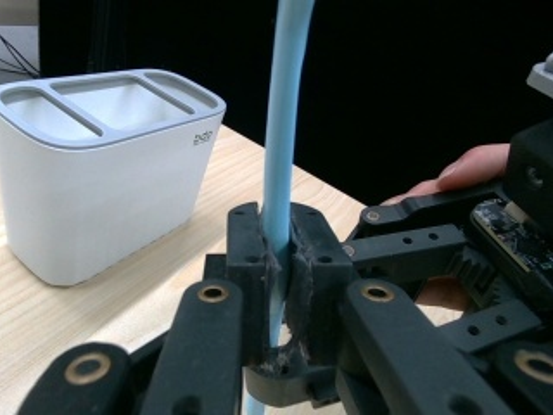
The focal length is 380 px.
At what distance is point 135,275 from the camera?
0.268 meters

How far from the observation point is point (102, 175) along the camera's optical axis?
198 mm

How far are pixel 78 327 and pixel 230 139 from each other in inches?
12.60

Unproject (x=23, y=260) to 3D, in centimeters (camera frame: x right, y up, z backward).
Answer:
(-16.9, -3.5, -23.4)

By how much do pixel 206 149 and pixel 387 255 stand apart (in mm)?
172

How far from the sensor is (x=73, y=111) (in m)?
0.203

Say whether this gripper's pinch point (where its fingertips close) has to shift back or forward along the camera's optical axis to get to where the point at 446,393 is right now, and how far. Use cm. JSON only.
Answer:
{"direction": "back", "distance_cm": 6.6}

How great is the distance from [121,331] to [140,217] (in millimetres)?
77

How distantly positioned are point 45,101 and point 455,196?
8.76 inches

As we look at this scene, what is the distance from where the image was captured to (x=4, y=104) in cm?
18.3

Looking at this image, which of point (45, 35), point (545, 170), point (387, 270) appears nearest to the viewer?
point (545, 170)

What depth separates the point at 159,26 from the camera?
3.386 ft

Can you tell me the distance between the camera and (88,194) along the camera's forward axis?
0.199 m

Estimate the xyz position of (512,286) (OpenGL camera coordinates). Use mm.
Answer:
(84, -28, -142)

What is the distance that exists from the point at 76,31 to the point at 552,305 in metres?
1.401

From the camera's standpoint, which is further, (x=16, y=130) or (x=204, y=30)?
(x=204, y=30)

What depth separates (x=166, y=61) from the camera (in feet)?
3.469

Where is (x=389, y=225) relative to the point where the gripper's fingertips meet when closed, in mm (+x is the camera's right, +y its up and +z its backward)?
(49, 0, -50)

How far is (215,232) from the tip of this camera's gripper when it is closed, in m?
0.229

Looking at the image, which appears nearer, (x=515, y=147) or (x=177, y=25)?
(x=515, y=147)

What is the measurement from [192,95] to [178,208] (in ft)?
0.296

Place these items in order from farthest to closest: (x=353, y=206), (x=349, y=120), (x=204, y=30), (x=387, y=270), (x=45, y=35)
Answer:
(x=45, y=35), (x=204, y=30), (x=349, y=120), (x=353, y=206), (x=387, y=270)

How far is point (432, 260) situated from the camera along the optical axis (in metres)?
0.158

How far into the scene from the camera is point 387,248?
154 millimetres

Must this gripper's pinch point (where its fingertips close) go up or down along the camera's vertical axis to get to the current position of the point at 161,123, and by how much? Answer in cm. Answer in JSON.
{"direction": "up", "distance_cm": 5.8}

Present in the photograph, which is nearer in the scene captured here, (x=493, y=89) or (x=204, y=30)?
(x=493, y=89)

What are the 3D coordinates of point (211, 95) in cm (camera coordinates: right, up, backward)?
(-5.0, 8.5, -28.4)
